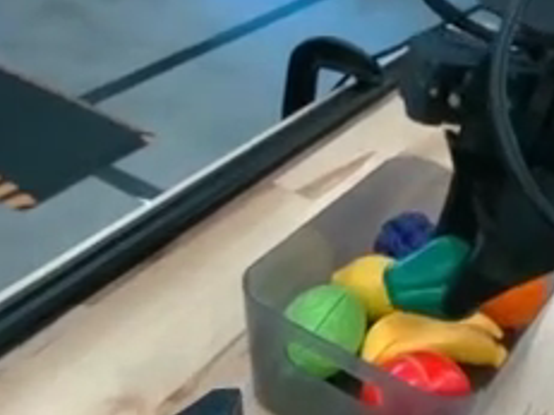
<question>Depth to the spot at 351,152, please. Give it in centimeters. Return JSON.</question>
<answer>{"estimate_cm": 69.3}</answer>
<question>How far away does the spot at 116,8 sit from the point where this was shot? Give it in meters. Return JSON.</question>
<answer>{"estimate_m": 3.204}</answer>
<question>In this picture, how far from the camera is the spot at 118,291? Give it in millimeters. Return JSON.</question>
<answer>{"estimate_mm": 518}</answer>
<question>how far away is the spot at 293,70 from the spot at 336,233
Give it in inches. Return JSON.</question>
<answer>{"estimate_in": 13.4}</answer>
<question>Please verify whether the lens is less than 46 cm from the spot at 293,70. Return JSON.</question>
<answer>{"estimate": false}</answer>
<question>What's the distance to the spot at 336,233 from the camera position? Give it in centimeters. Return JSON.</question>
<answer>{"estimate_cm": 49.4}</answer>
